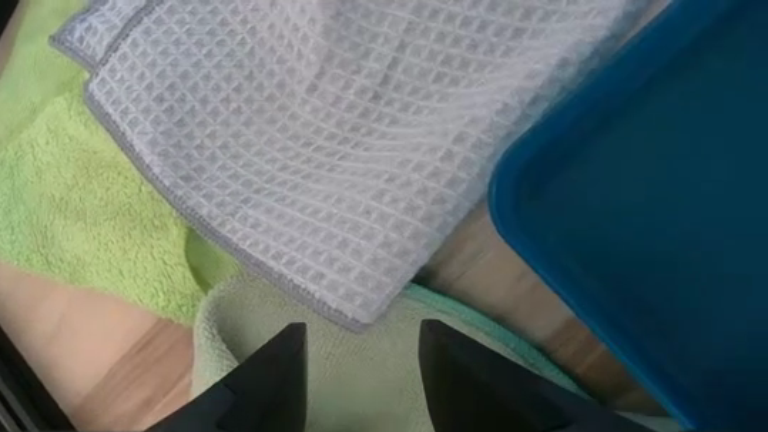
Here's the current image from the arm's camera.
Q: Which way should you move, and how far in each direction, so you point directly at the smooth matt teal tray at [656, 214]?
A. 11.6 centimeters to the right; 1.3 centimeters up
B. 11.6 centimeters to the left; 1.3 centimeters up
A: A. 11.6 centimeters to the right; 1.3 centimeters up
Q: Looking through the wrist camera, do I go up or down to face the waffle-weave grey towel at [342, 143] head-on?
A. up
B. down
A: A. up
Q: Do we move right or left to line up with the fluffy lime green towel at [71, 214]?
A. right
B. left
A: B. left
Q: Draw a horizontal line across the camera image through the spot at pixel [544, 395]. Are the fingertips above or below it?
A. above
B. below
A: A. above
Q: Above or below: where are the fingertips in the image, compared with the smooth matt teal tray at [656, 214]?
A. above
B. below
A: B. below
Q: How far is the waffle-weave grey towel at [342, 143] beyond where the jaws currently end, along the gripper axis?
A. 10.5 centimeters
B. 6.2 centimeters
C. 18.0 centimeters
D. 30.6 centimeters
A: A. 10.5 centimeters
